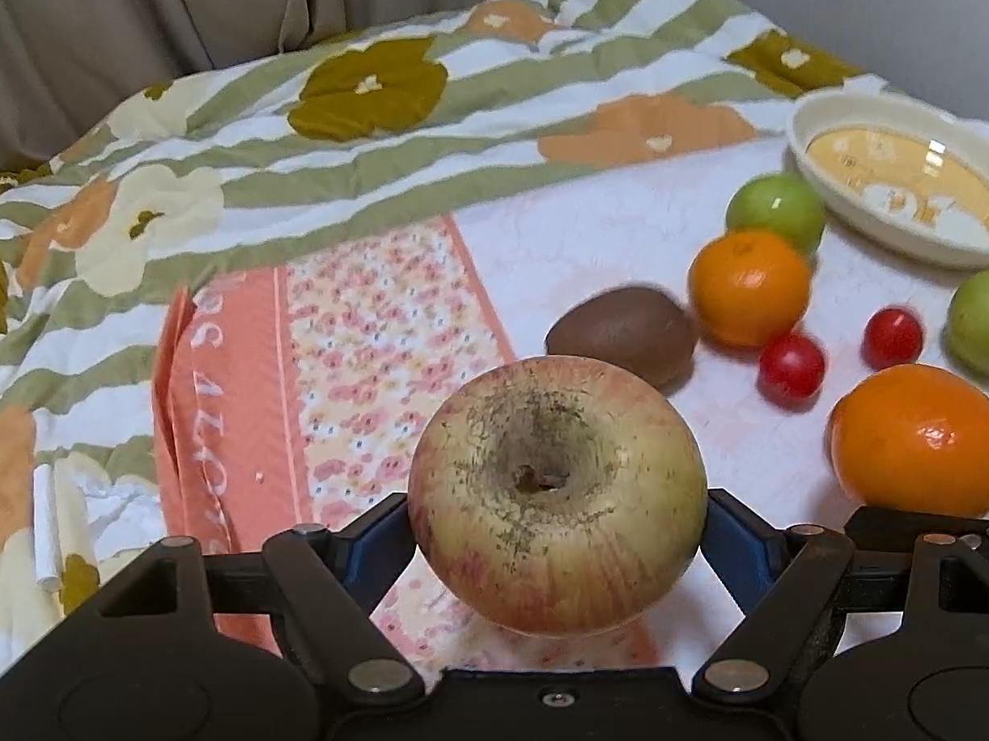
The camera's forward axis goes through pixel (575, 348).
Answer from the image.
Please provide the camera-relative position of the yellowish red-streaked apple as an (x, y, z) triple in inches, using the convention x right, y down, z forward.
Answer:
(0.0, 1.0, 4.8)
